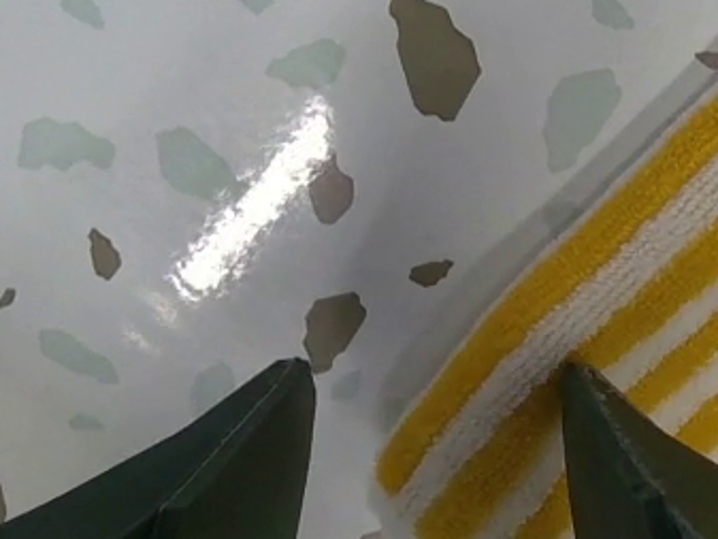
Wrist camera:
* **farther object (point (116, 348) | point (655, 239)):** point (116, 348)
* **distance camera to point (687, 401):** 164 millimetres
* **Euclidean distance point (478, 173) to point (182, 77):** 58 millimetres
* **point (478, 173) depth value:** 157 millimetres
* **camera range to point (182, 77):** 160 millimetres
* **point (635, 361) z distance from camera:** 163 millimetres
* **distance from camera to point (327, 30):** 153 millimetres
